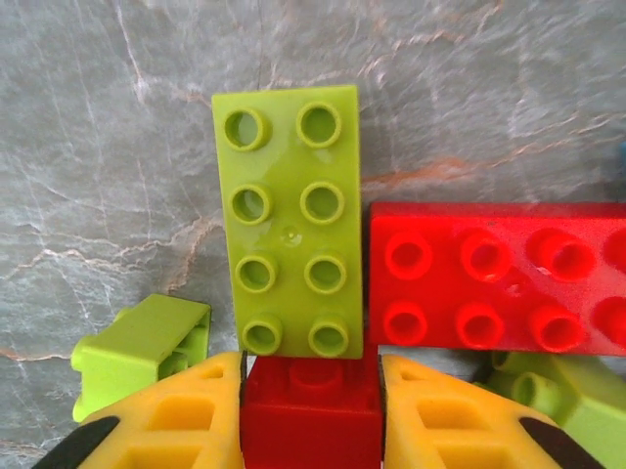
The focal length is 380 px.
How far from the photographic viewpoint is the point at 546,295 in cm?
8.3

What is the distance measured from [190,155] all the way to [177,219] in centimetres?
1.9

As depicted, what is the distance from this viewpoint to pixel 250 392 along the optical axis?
0.071 m

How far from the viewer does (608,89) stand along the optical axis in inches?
3.47

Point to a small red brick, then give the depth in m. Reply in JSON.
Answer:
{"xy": [313, 420], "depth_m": 0.077}

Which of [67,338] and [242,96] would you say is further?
[67,338]

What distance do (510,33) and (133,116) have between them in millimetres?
98

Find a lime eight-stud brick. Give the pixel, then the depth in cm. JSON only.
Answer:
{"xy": [289, 220], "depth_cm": 8.6}

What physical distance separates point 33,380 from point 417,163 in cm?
14.9

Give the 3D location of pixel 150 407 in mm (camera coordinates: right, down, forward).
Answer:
(-29, 30, 65)

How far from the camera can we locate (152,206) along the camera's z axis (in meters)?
0.111

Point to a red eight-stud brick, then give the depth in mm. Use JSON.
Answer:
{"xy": [494, 278], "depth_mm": 82}

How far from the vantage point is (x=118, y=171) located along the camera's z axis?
0.110m

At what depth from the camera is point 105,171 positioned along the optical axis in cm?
11.0

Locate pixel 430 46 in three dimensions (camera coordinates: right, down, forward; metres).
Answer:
(0.027, -0.044, 0.091)

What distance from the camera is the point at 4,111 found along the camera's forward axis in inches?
4.33

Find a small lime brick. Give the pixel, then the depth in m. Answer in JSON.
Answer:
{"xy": [142, 353], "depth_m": 0.090}

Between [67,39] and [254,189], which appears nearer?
[254,189]

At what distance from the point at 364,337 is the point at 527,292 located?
0.129 ft

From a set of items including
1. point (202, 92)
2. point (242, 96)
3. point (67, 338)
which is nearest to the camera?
point (242, 96)

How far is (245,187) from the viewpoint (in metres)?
0.082
